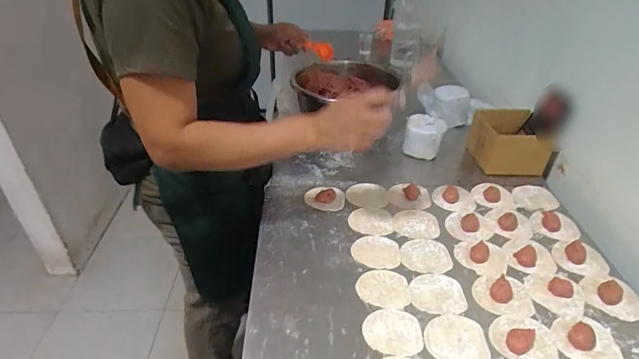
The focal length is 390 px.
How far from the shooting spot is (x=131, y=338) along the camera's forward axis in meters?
1.387

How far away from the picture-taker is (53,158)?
150.1 centimetres

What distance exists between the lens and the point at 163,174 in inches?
28.37

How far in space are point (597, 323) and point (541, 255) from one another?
0.131m

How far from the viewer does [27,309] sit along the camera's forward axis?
1416mm

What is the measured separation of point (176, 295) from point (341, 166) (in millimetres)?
1054

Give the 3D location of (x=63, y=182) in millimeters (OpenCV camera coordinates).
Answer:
(-1021, 11, 1560)

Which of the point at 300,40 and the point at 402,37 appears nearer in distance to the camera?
the point at 300,40

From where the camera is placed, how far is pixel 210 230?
0.803m

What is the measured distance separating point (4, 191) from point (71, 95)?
2.033 feet

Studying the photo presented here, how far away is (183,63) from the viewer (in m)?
0.745

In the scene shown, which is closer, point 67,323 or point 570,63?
point 570,63

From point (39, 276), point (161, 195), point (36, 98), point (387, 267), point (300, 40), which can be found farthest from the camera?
point (39, 276)

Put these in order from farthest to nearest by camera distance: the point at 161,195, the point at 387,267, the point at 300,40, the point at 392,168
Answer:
the point at 392,168
the point at 300,40
the point at 161,195
the point at 387,267

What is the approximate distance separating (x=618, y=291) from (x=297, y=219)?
0.522 m

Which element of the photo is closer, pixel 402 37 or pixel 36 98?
pixel 402 37

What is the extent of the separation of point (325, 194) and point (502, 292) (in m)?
0.346

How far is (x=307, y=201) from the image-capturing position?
76.4 centimetres

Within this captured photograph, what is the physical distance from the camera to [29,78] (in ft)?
4.312

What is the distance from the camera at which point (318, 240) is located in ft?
2.258

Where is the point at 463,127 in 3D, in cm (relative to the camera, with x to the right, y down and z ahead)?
(35.6, -13.0, 96.9)

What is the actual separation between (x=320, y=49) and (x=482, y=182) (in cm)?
48.1

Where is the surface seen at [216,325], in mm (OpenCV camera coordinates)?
(-265, 377, 1013)
